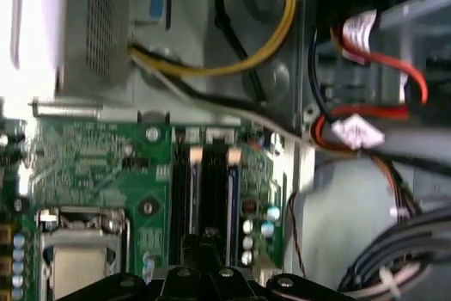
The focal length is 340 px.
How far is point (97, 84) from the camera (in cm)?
9.1
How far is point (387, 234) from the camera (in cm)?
15.8
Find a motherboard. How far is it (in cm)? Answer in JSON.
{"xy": [36, 208], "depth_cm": 19.6}
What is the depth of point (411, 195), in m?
0.17
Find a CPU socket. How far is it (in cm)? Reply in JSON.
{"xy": [84, 241], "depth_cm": 19.3}
